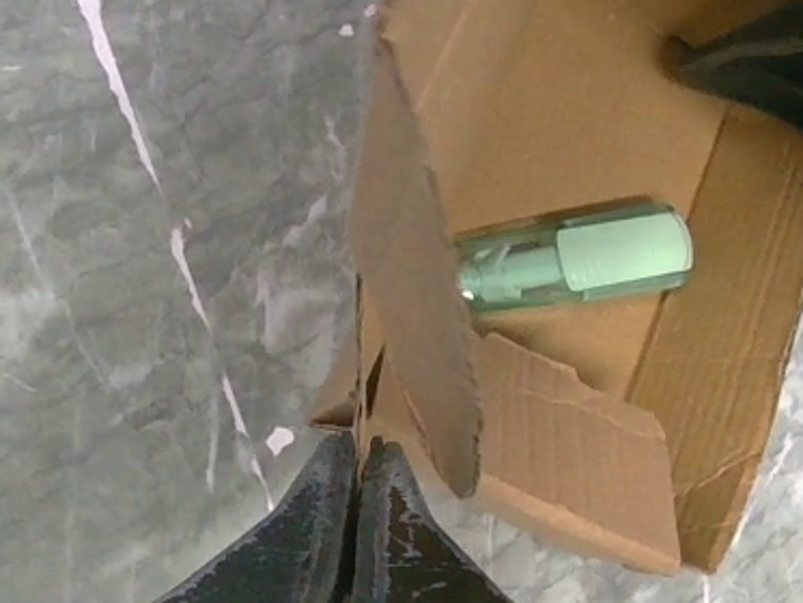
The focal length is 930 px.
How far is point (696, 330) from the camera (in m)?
0.284
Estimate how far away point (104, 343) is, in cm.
23.8
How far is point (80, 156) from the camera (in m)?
0.242
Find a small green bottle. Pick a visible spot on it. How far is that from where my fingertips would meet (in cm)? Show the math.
Where the fingertips would meet: at (368, 457), depth ≈ 14.9 cm
Small green bottle: at (601, 255), depth ≈ 27.6 cm
Ahead = object depth - fingertip depth = 27.6 - 14.9 = 12.7 cm
Right of the fingertips ≈ 6.4 cm
Down from the fingertips ≈ -4.5 cm
Distance = √(ahead² + right² + down²) = √(12.7² + 6.4² + (-4.5)²) = 14.9 cm
